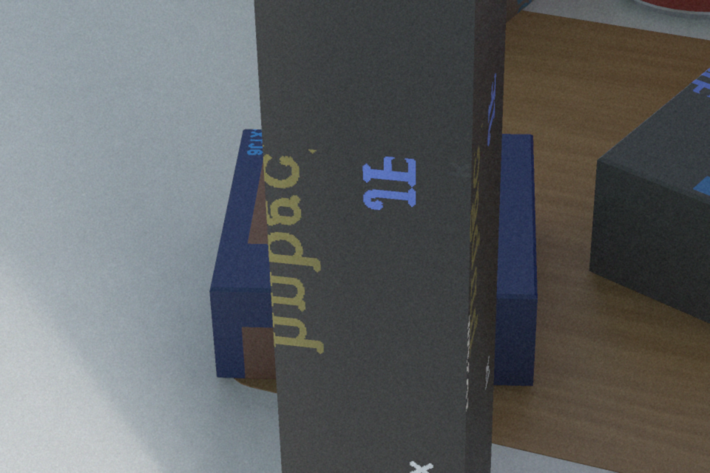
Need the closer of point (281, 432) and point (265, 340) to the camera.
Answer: point (281, 432)
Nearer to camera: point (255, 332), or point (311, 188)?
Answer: point (311, 188)
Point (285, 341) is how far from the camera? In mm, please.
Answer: 339 millimeters
